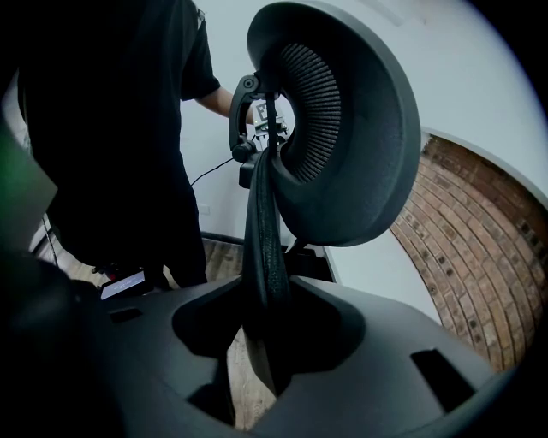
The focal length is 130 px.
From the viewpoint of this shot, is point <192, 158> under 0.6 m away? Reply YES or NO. NO
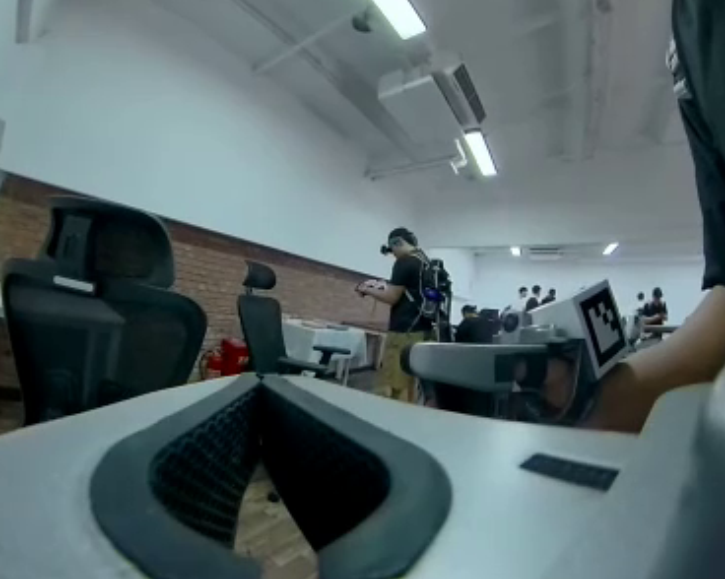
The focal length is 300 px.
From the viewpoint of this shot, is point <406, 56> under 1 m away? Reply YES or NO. NO
